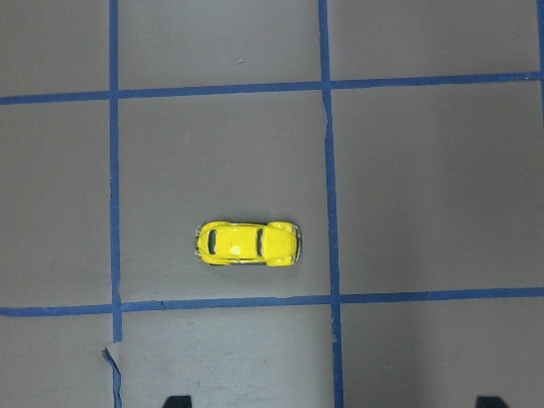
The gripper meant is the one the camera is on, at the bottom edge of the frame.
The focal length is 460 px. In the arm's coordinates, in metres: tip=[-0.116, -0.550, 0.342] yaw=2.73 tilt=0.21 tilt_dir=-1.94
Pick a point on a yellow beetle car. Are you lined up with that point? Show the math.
Yellow beetle car: pixel (226, 243)
Where the gripper would land: (312, 325)
Gap right in the image ≈ -0.087 m
Gap up in the image ≈ 0.087 m
Image right, in the arm's axes = (cos(yaw), sin(yaw)) = (cos(2.73), sin(2.73)) = (-0.916, 0.400)
Image up, in the arm's axes = (-sin(yaw), cos(yaw)) = (-0.400, -0.916)
Move = gap right × image right + gap up × image up = -0.087 × (-0.916, 0.400) + 0.087 × (-0.400, -0.916) = (0.045, -0.114) m
New position = tip + move = (-0.116, -0.550) + (0.045, -0.114) = (-0.071, -0.664) m
Length of the move = √(0.045² + (-0.114)²) = 0.123 m
Lined up (within 0.02 m)? 0.123 ≥ 0.02, so no
